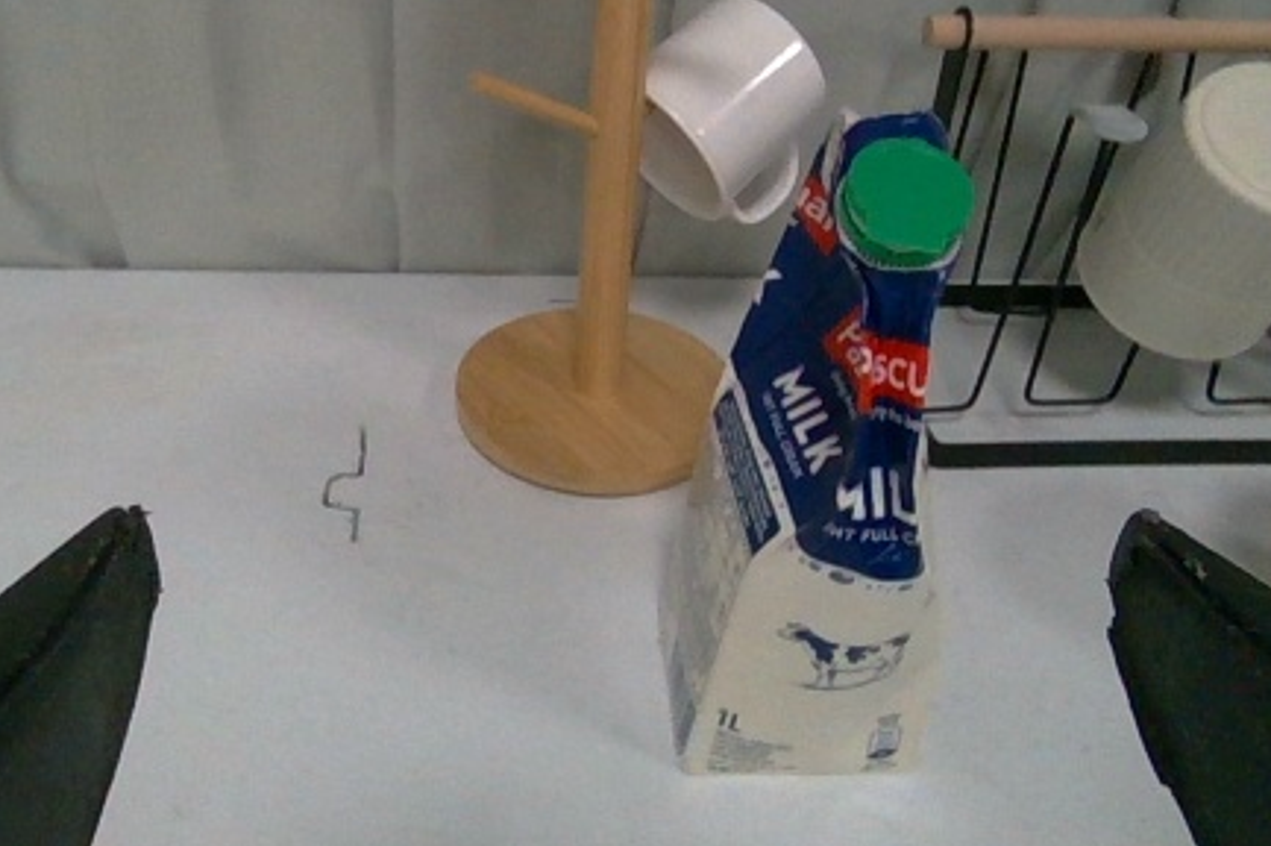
Q1. What width must the gripper clear to close on the green cap?
A1. about 0.030 m

Q2. Tell me which of the cup at (735, 80) and the green cap sits nearer to the lens.
A2. the green cap

